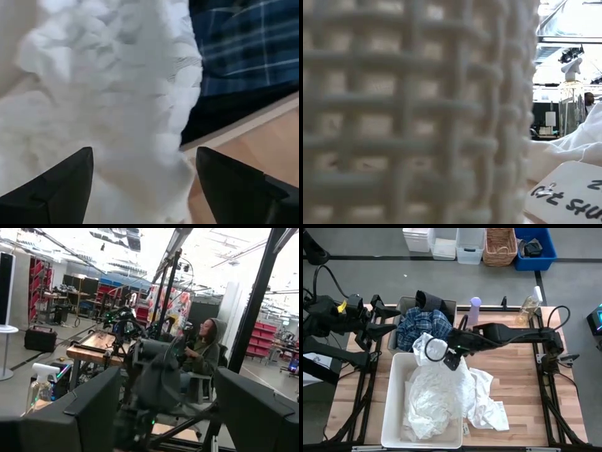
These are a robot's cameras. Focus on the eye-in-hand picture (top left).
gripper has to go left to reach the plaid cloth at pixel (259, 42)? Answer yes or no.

no

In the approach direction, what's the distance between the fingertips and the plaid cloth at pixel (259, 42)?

I'd say 1.9 in.

